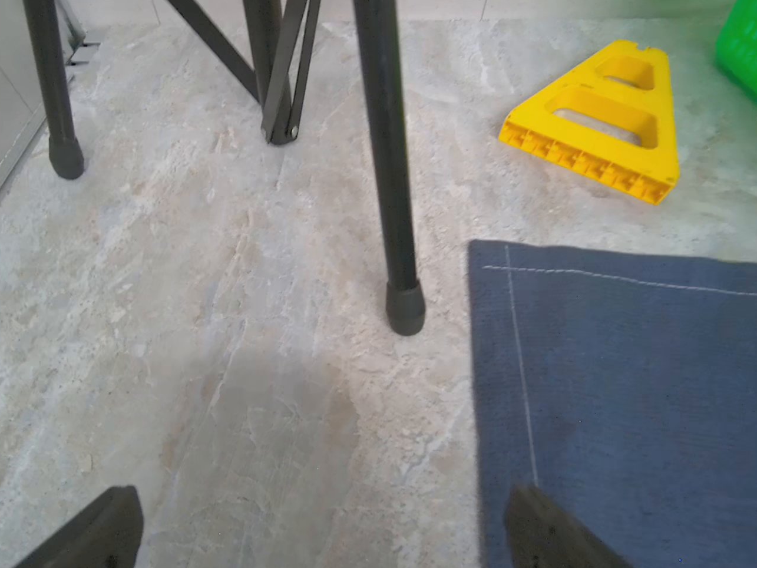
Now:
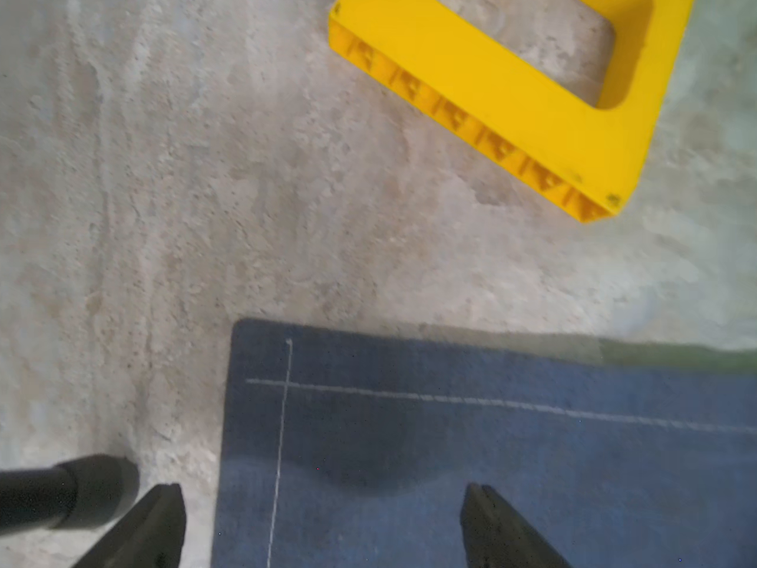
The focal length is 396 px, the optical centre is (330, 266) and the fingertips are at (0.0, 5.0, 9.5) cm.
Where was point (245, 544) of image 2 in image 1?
[501, 352]
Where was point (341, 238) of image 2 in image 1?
[521, 210]
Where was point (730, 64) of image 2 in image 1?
[704, 148]
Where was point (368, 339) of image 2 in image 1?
[552, 247]
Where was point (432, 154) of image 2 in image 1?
[562, 178]
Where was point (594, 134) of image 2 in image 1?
[648, 156]
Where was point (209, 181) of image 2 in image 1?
[444, 186]
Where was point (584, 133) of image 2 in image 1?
[643, 156]
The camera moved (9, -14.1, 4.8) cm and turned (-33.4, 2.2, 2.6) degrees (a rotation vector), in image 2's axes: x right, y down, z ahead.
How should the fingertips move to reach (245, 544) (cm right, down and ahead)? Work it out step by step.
In image 1: (501, 352)
Lens distortion: small
Corrected for the turn = (501, 352) rotated by (33.4, -2.2, -2.6) degrees = (490, 105)
Disparity in y = 105 - 544 = -439 px
Pixels from centre = 105 - 266 = -161 px
Depth = (focal length * move down - pixels from centre * move ahead) / disparity = (396 * (-14.1) - (-161) * 4.8) / (-439) = (-5583.6 - (-772.8)) / (-439) = -4810.8 / (-439) = 11.0 cm
Right of the camera ~ -2.3 cm
Down from the camera ~ 7.2 cm
Offset = (right, down, depth) - fingertips = (-2.3, 7.2, 11.0) - (0.0, 5.0, 9.5) = (-2.3, 2.2, 1.5) cm
Would the fingertips close on that exact spot? no
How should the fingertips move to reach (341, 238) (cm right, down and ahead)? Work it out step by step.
In image 1: (521, 210)
Lens distortion: small
Corrected for the turn = (521, 210) rotated by (33.4, -2.2, -2.6) degrees = (551, -92)
Disparity in y = -92 - 238 = -330 px
Pixels from centre = -92 - 266 = -358 px
Depth = (focal length * move down - pixels from centre * move ahead) / disparity = (396 * (-14.1) - (-358) * 4.8) / (-330) = (-5583.6 - (-1718.4)) / (-330) = -3865.2 / (-330) = 11.7 cm
Right of the camera = (x - centre x) * depth / focal length = (341 - 330) * 11.7 / 396 = 0.3 cm
Down from the camera = (y - centre y) * depth / focal length = (238 - 266) * 11.7 / 396 = -0.8 cm
Offset = (right, down, depth) - fingertips = (0.3, -0.8, 11.7) - (0.0, 5.0, 9.5) = (0.3, -5.8, 2.2) cm
Would the fingertips close on that exact spot? no
